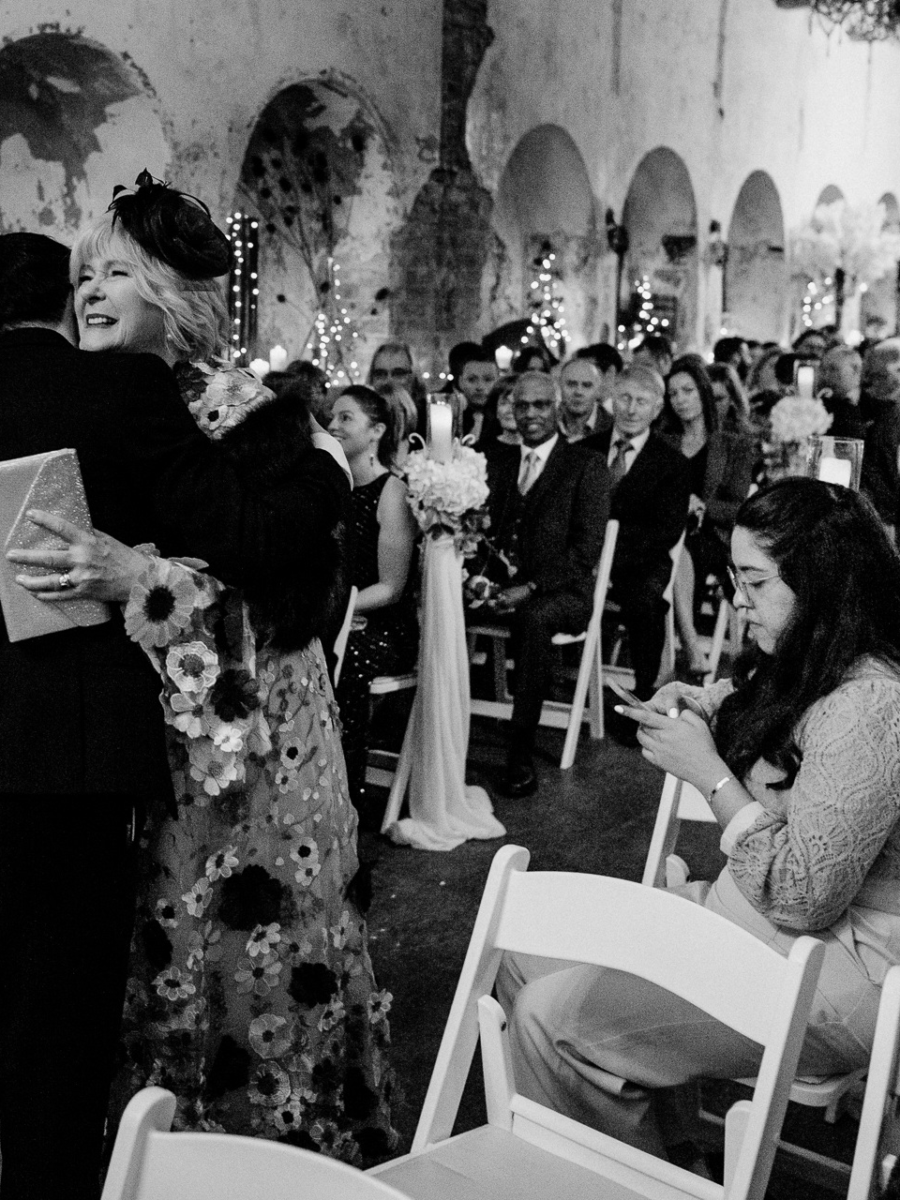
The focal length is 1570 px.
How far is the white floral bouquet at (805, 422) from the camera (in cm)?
701.6
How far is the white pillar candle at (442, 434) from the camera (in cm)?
470.3
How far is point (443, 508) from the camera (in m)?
4.76
